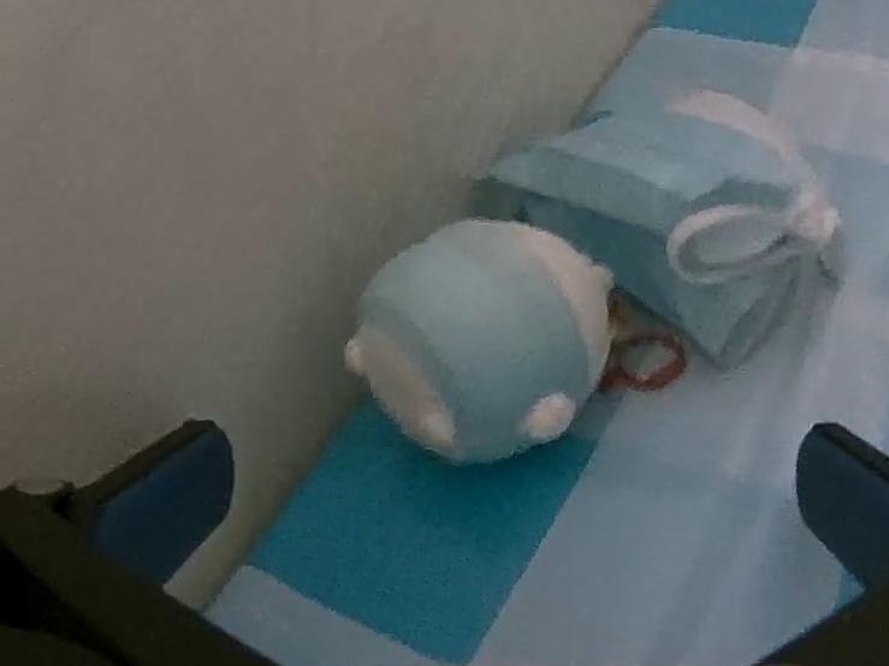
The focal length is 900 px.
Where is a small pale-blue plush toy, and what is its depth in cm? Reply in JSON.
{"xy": [479, 342], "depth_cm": 16.2}
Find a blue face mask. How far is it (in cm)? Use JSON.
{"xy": [693, 200], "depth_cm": 17.4}
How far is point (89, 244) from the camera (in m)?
0.128
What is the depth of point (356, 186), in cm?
18.9
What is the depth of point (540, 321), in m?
0.164
